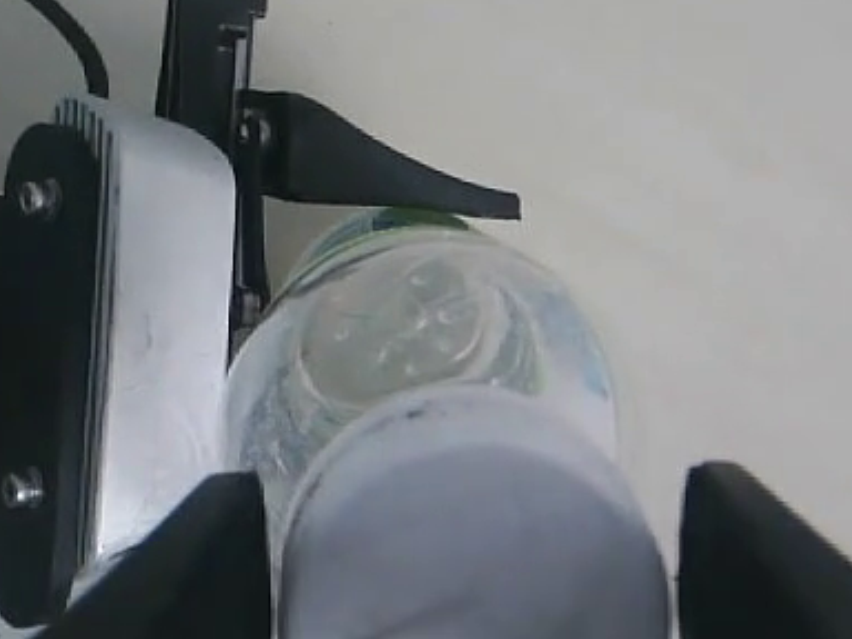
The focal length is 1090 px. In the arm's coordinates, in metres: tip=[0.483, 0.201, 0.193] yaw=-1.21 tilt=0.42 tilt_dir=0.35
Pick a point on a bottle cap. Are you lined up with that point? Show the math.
Bottle cap: pixel (475, 613)
Going straight down, the gripper lands at: (475, 553)
Error right in the image: about 0.000 m
Error up in the image: about -0.001 m
Image right, in the arm's axes = (cos(yaw), sin(yaw)) = (cos(-1.21), sin(-1.21)) = (0.353, -0.936)
Image up, in the arm's axes = (-sin(yaw), cos(yaw)) = (0.936, 0.353)
Move = error right * image right + error up * image up = 0.000 * (0.353, -0.936) + (-0.001) * (0.936, 0.353) = (-0.001, 0.000) m
Target = tip + move = (0.483, 0.201) + (-0.001, 0.000) = (0.482, 0.201) m
Distance to move = sqrt((-0.001)^2 + 0.000^2) = 0.001 m
Lined up (within 0.02 m)? 0.001 < 0.02, so yes
